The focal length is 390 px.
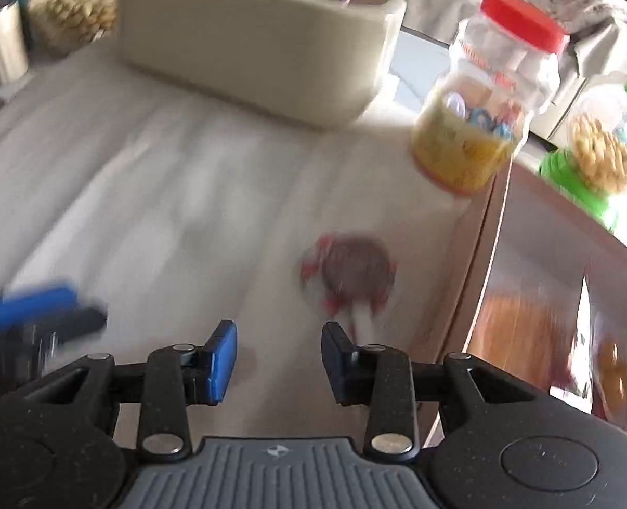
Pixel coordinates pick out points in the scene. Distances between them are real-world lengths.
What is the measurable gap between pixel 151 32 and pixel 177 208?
158 mm

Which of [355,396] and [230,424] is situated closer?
[355,396]

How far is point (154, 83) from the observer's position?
0.28 m

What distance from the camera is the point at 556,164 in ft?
0.82

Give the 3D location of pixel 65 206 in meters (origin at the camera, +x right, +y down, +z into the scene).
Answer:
(-0.159, -0.030, 0.211)

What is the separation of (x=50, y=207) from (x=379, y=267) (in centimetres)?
21.2

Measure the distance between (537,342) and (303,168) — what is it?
0.18 meters

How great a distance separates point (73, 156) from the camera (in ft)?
0.76

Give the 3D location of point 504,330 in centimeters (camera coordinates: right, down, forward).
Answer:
(9.8, 3.9, 17.9)

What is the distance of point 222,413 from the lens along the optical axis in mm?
175

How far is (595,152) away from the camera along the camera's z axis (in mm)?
214

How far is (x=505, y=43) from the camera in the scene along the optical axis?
0.20 meters

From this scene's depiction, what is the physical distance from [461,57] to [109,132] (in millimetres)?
259

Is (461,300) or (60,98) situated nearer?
(461,300)

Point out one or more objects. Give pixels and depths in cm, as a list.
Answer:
- round brown lollipop-like snack (352, 271): 22.5 cm
- green dispenser (600, 158): 21.3 cm
- cardboard box (486, 251): 17.9 cm
- red-lidded jar (486, 106): 23.2 cm

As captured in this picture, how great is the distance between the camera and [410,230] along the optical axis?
254 mm

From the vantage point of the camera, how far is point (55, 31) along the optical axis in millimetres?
432

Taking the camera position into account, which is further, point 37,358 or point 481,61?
point 481,61
